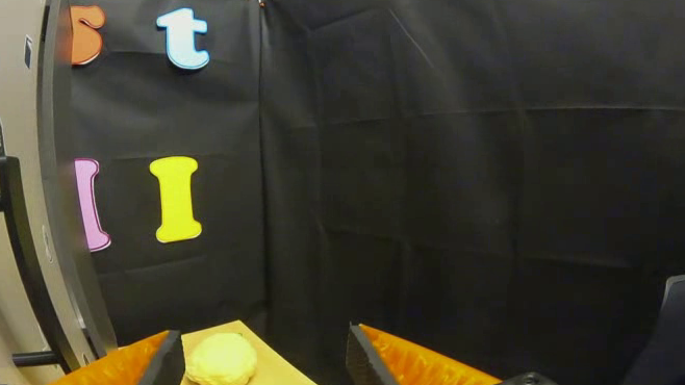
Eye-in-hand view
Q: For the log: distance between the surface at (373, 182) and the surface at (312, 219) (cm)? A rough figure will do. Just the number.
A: 29
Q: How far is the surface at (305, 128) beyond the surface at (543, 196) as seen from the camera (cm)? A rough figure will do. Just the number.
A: 47
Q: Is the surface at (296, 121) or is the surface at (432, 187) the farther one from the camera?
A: surface at (296, 121)
